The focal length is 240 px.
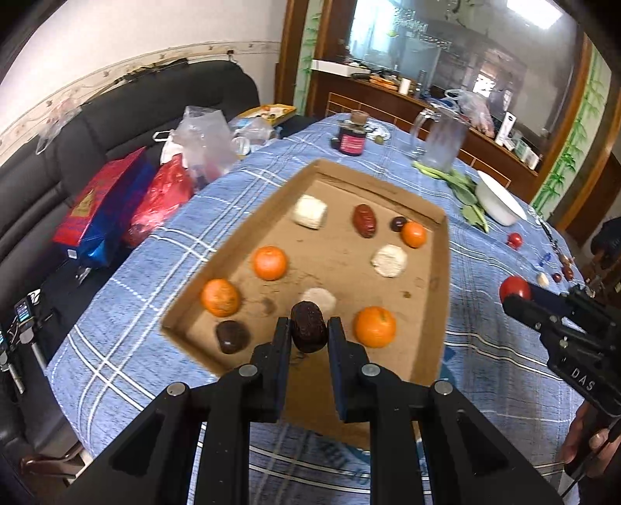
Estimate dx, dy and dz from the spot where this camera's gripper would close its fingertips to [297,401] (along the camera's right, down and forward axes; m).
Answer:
(-0.009, 0.072, 0.029)

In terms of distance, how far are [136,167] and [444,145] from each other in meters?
0.761

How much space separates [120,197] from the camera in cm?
45.4

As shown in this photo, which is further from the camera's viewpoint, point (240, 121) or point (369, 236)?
point (240, 121)

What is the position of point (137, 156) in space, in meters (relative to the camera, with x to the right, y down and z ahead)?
(-0.467, -0.285, 0.475)

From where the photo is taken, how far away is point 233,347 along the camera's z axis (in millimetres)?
167

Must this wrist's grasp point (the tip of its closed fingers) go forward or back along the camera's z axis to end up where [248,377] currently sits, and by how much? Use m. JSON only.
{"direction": "back", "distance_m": 0.059}

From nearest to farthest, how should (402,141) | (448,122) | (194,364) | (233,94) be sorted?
(194,364)
(448,122)
(402,141)
(233,94)

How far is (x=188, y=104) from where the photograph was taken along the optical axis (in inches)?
30.76

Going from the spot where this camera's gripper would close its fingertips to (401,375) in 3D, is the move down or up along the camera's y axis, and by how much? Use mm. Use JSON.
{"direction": "down", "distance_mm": 65}

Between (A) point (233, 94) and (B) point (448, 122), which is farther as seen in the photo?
(A) point (233, 94)

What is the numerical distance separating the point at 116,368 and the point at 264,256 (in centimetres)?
16.9

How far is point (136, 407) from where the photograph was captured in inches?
4.78

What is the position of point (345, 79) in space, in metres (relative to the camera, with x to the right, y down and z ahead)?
(0.173, -0.881, 0.898)

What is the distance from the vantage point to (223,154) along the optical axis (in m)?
0.672

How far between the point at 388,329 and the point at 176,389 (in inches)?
6.28

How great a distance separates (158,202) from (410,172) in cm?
61.4

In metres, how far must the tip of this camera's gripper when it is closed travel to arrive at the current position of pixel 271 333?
0.074

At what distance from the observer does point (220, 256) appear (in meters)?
0.202

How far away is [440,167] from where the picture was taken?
0.436 m

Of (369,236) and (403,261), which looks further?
(369,236)

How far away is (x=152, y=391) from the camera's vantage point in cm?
13.7

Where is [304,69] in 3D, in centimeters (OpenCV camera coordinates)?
(-3.1, -117.2, 111.0)

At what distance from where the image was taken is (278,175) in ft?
1.097

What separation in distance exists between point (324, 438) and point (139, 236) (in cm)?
65.1

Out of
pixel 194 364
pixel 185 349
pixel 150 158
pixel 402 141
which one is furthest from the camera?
pixel 150 158

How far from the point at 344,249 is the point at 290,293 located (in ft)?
0.278
